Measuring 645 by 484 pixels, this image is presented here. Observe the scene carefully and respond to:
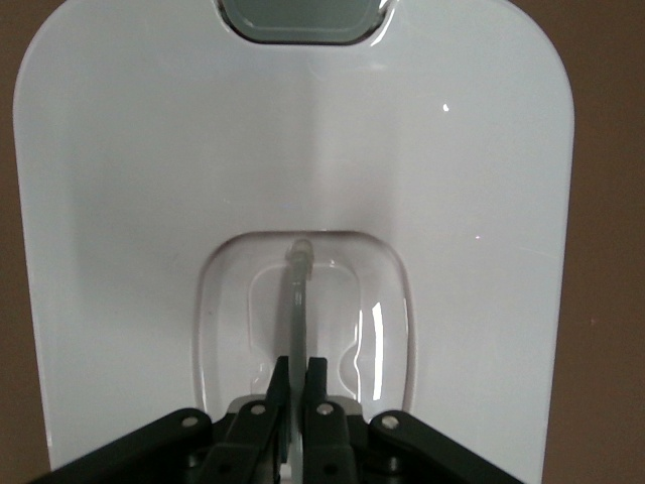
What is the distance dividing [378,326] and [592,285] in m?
0.271

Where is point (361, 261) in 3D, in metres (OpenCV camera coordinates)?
(0.016, 0.007, 0.181)

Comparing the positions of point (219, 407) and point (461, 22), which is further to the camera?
point (219, 407)

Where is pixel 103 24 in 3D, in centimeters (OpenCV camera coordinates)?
(-8.6, -8.6, 15.0)

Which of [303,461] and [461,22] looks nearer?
[303,461]

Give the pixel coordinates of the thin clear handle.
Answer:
(299, 304)

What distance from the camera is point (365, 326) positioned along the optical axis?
187mm

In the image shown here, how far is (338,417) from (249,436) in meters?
0.027

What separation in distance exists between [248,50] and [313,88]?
2.9 cm

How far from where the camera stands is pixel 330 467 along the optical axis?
0.087 metres

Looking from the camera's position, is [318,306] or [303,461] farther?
[318,306]

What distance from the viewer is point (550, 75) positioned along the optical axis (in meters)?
0.165

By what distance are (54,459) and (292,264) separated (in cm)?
14.8

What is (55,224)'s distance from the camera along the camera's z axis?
0.542 feet

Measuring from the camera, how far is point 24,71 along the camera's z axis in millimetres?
154

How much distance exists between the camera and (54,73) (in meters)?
0.153

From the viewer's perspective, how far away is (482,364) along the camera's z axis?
191mm

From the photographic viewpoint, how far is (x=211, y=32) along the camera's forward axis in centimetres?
15.2
